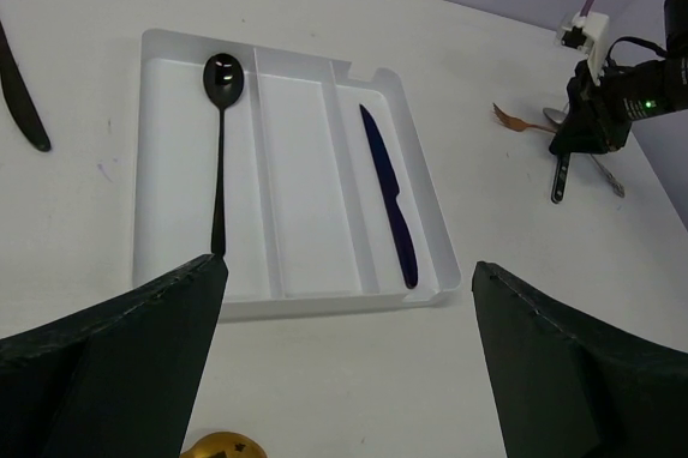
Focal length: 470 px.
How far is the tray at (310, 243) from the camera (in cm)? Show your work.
Real span ≈ 26.7 cm
Opposite edges: (137, 172), (431, 185)
Span in pixels = sqrt((431 - 137)^2 + (185 - 172)^2) = 294 px
Distance = focal length * real span / span in pixels = 470 * 26.7 / 294 = 42.7 cm
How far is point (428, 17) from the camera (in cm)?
67.2
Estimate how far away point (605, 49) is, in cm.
51.2
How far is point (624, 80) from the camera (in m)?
0.50
